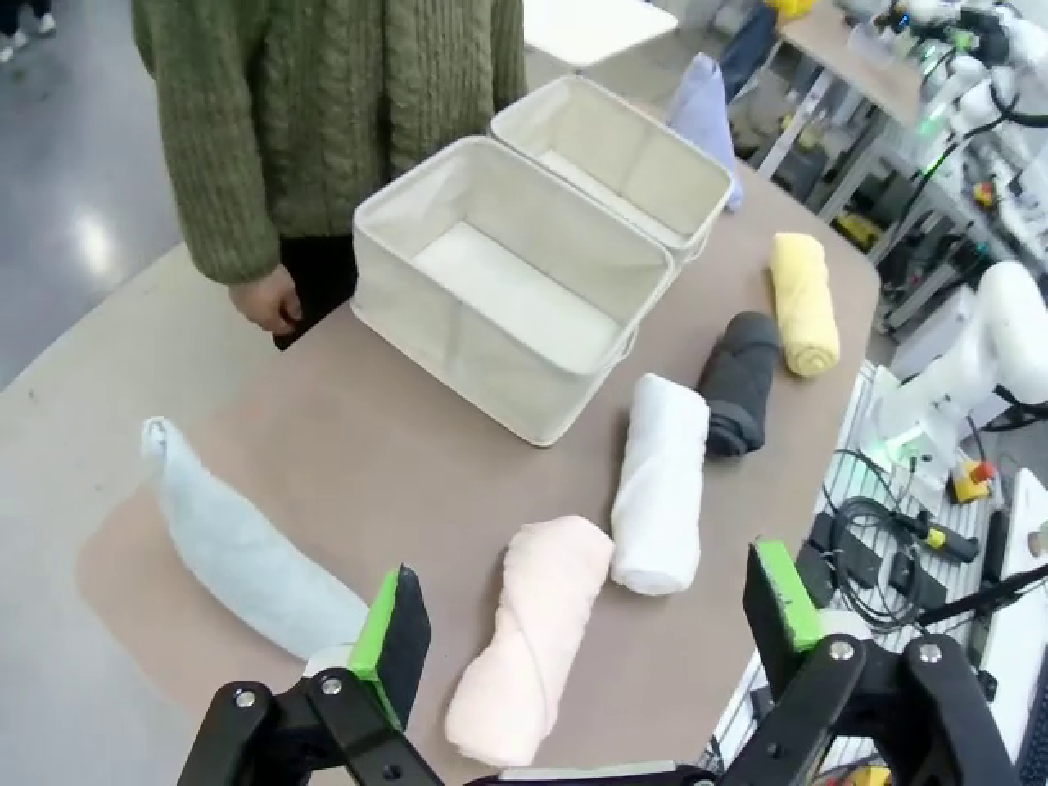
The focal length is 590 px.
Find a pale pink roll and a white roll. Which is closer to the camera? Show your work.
Pale pink roll: at (503, 708), depth ≈ 42.0 cm
White roll: at (657, 508), depth ≈ 54.1 cm
Compare the depths: 42.0 < 54.1
Answer: pale pink roll
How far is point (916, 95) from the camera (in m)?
1.91
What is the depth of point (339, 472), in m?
0.56
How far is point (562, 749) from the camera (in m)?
0.48
